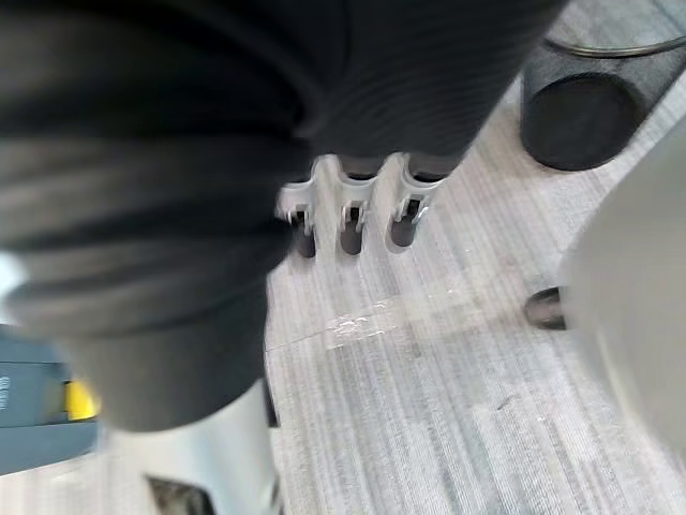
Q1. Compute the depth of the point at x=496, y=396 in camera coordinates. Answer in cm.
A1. 49.4

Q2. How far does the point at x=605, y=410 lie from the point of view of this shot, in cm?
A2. 44.3

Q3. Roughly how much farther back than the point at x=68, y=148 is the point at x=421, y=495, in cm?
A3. 45.8

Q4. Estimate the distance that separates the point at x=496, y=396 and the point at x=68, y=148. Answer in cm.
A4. 57.3

